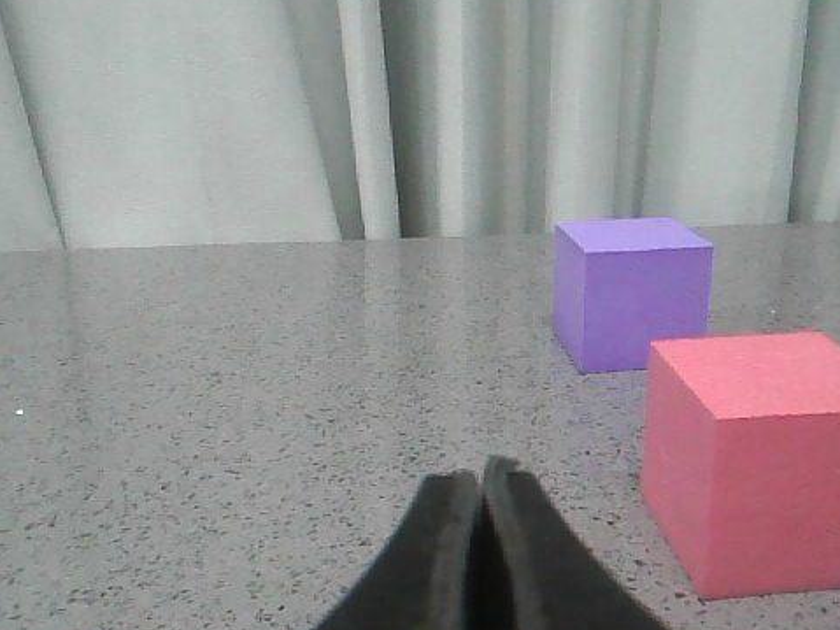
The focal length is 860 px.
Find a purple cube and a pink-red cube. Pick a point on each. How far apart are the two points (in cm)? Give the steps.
Purple cube: at (633, 279), depth ≈ 39.3 cm
Pink-red cube: at (781, 448), depth ≈ 23.6 cm
Difference across the image ≈ 5.6 cm
Depth difference = 39.3 − 23.6 = 15.7 cm
Straight-line distance = √(difference across the image² + depth difference²) = √(5.6² + 15.7²) = 16.7 cm
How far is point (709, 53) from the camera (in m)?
0.645
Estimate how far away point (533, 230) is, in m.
0.697
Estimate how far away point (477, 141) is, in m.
0.646
